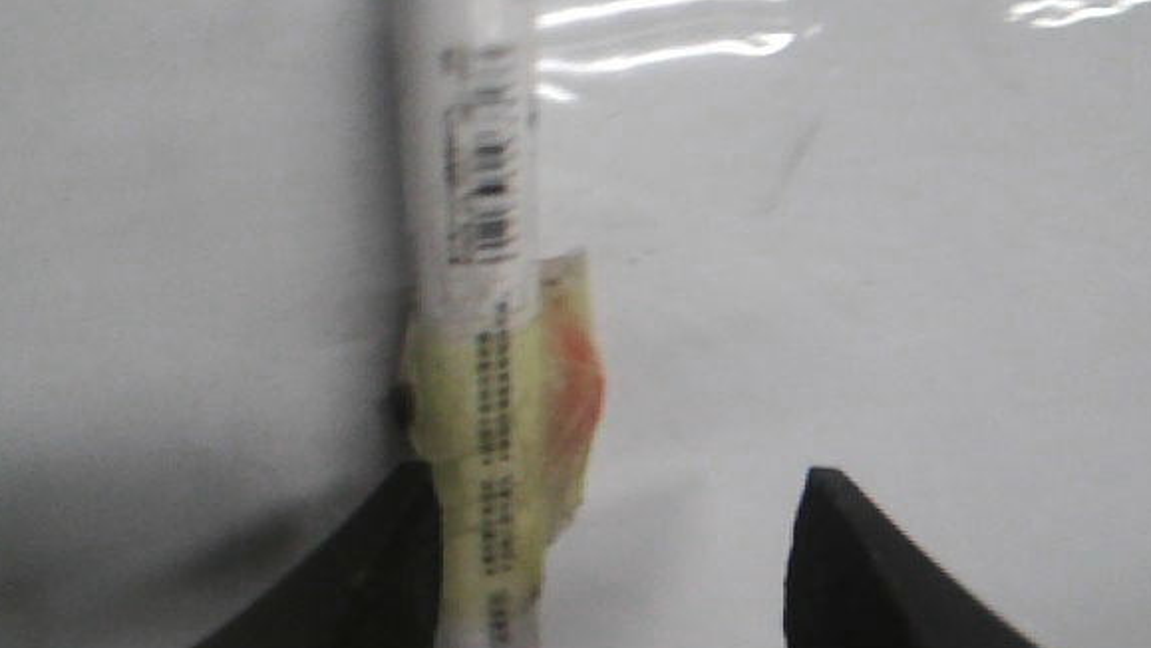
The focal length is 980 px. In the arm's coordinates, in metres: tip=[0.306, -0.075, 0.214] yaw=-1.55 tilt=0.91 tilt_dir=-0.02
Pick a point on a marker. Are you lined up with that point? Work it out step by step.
Marker: pixel (472, 319)
Where the gripper would land if it went straight down: (587, 636)
Offset right in the picture ≈ -0.019 m
Offset up in the picture ≈ 0.018 m
Picture right, in the arm's axes = (cos(yaw), sin(yaw)) = (cos(-1.55), sin(-1.55)) = (0.021, -1.000)
Picture up, in the arm's axes = (-sin(yaw), cos(yaw)) = (1.000, 0.021)
Move = offset right × picture right + offset up × picture up = -0.019 × (0.021, -1.000) + 0.018 × (1.000, 0.021) = (0.018, 0.019) m
New position = tip + move = (0.306, -0.075) + (0.018, 0.019) = (0.324, -0.056) m
Length of the move = √(0.018² + 0.019²) = 0.026 m
Lined up (within 0.02 m)? 0.026 ≥ 0.02, so no
